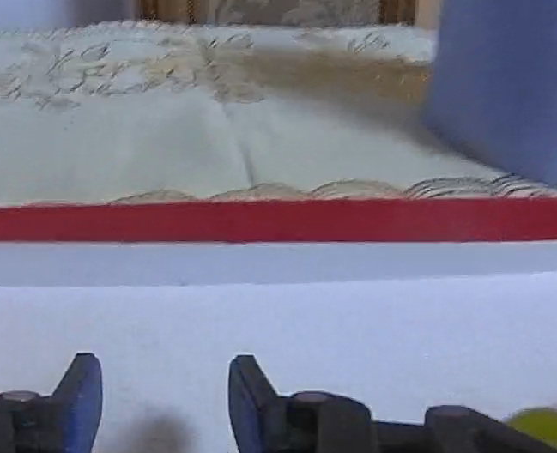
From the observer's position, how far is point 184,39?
1.711ft

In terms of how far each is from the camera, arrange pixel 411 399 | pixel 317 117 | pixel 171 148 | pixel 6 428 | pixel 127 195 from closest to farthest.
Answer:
pixel 6 428, pixel 411 399, pixel 127 195, pixel 171 148, pixel 317 117

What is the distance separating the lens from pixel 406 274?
0.255 metres

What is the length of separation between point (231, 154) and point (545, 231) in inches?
6.71

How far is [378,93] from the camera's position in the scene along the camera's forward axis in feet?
1.438

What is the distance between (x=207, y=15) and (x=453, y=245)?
2.097 ft

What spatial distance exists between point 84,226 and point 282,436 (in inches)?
6.04

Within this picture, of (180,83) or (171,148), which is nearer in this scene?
(171,148)

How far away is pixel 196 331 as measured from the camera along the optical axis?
22.5 centimetres

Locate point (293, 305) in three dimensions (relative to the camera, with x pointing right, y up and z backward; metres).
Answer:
(0.006, -0.030, -0.240)

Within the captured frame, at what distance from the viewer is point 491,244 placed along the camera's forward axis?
10.10 inches

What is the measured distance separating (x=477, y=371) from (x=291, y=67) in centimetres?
31.1

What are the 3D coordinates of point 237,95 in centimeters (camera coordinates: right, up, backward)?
(-2.6, 8.6, -41.5)

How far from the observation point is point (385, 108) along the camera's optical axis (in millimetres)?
416

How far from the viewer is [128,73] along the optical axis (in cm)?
44.5

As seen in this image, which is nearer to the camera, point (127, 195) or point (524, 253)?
point (524, 253)

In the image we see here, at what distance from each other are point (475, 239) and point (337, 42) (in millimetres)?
327

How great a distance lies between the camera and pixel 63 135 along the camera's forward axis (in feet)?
1.169

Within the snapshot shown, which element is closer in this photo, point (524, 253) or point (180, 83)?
point (524, 253)

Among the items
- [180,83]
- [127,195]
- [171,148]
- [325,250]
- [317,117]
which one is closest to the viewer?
[325,250]

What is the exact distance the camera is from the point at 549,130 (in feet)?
1.087

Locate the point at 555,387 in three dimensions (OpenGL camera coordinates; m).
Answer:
(0.103, -0.058, -0.213)
